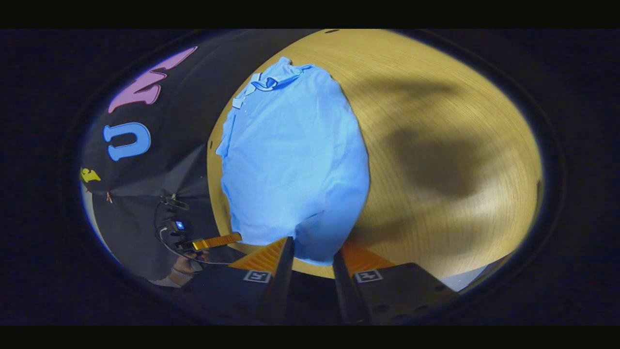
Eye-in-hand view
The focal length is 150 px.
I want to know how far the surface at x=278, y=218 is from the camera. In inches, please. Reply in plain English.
Seen from the camera, the surface at x=278, y=218 lies at a depth of 8.6 in.
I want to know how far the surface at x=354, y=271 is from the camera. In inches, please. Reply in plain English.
Seen from the camera, the surface at x=354, y=271 lies at a depth of 3.0 in.
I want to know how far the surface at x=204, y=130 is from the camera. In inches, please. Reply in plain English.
Seen from the camera, the surface at x=204, y=130 lies at a depth of 23.2 in.
